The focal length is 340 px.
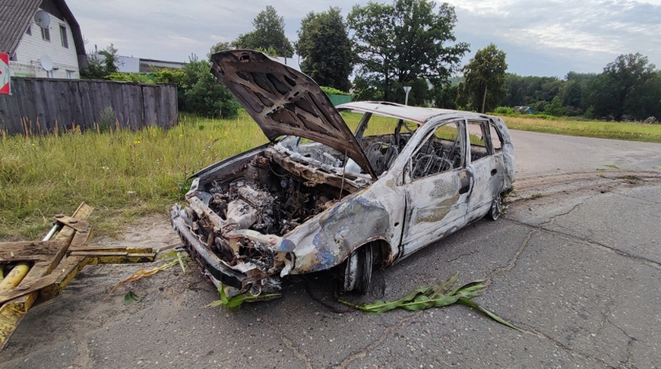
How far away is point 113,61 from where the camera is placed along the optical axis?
23172 millimetres

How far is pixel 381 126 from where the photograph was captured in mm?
10359

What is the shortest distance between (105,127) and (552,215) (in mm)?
9950

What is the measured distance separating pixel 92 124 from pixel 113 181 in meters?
4.96

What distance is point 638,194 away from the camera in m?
6.83

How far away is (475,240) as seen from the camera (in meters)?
4.35

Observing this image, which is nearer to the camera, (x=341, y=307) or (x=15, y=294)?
(x=15, y=294)

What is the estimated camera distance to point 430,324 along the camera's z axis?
276cm

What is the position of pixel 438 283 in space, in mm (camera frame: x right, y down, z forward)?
(1068, 985, 3336)

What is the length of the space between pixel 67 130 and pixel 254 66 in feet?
23.8

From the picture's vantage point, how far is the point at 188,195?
3.43 m

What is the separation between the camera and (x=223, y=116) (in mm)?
13320

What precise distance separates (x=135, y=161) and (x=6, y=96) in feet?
14.5

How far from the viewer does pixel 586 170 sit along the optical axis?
9125 mm

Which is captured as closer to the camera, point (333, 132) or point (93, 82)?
point (333, 132)

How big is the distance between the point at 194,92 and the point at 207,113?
2.96 feet

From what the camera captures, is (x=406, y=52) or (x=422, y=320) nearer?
(x=422, y=320)

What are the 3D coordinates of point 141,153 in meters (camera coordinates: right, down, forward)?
(-3.52, -0.57, 6.27)

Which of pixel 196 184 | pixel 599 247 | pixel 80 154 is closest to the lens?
pixel 196 184

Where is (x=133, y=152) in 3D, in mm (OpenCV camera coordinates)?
(-3616, -578, 6160)

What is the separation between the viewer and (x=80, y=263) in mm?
2699

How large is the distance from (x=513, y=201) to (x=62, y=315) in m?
6.41

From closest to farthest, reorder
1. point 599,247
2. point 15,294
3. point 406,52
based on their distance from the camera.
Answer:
point 15,294
point 599,247
point 406,52
